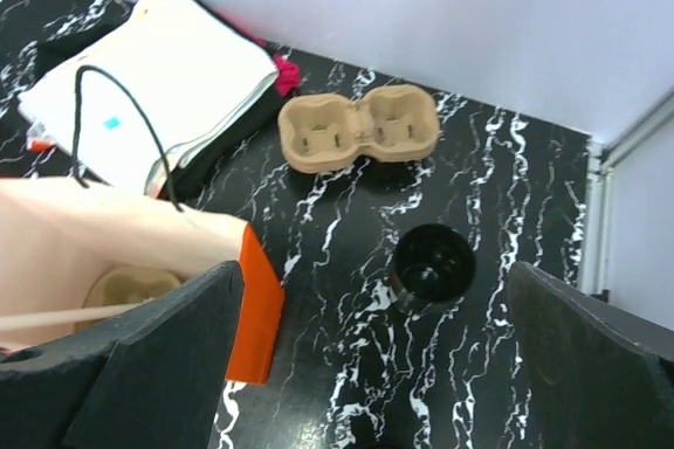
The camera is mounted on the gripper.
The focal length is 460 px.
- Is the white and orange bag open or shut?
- The bag is open.
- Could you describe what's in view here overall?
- A black, white-veined marble-look surface holds a tan molded drink carrier, a dark round cup and a white bag with an orange side and a dark cord handle. White sheets lie over some dark and red fabric at the upper left, and pale panels rise behind the surface. Two dark gripper fingers reach in from the lower corners.
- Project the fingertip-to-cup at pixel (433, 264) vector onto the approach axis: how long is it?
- Roughly 230 millimeters
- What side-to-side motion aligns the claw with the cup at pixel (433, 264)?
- Right: 69 millimeters
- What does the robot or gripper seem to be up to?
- Possibly packing or unpacking cups and drink carriers
